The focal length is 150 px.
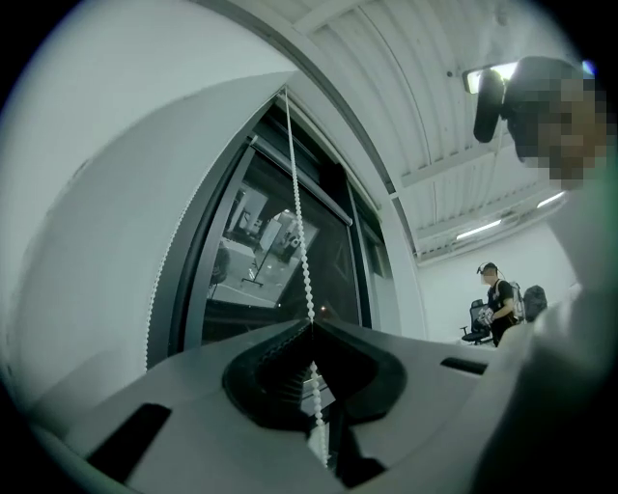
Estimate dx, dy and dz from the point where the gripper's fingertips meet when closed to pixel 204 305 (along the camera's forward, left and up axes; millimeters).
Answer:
(109, 196, -51)

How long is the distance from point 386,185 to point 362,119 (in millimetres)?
853

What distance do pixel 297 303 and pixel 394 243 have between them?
1.29 metres

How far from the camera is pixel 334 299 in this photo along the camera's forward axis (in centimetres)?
53.8

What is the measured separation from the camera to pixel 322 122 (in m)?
0.80

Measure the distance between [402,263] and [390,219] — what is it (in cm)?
51.1

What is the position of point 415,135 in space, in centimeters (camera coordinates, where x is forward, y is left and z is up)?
(104.1, -107.3, 112.9)

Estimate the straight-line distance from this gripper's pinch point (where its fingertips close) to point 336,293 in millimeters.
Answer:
475

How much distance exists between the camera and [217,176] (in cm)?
25.9

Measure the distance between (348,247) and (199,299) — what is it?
26.09 inches

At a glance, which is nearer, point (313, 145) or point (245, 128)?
point (245, 128)

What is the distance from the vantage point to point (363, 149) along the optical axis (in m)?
1.01

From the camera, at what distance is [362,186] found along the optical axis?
129.2 centimetres

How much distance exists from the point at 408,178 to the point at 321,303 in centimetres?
183.1

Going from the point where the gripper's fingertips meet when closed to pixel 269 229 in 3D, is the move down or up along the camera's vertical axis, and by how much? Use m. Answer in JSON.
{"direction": "up", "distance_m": 0.108}

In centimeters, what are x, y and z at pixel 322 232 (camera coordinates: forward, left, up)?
(60.6, -5.6, 6.6)

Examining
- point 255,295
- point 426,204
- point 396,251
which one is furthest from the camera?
point 426,204

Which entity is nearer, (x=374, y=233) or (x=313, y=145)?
(x=313, y=145)

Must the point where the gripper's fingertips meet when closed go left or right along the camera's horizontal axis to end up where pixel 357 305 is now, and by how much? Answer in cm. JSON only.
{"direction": "right", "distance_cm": 21.5}

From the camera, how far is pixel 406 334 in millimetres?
972

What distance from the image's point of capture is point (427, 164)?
4.285 feet

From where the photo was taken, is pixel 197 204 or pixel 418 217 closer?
pixel 197 204

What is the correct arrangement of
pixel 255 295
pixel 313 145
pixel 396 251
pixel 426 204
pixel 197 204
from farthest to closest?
pixel 426 204, pixel 396 251, pixel 313 145, pixel 255 295, pixel 197 204

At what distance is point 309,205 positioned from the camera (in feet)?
1.95

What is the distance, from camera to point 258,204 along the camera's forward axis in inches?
16.10

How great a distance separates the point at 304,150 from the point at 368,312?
1.13 meters

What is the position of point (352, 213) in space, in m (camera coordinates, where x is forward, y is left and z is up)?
(0.851, -0.269, 0.207)
